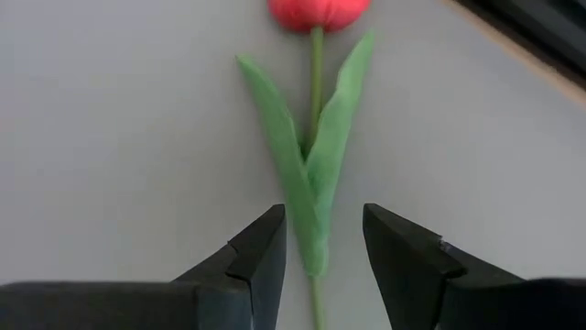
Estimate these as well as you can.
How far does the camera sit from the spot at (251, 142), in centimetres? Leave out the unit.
13.2
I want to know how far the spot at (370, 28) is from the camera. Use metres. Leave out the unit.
0.125
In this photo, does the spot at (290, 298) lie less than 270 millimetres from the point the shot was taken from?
yes
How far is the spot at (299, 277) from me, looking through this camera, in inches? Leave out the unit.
5.9
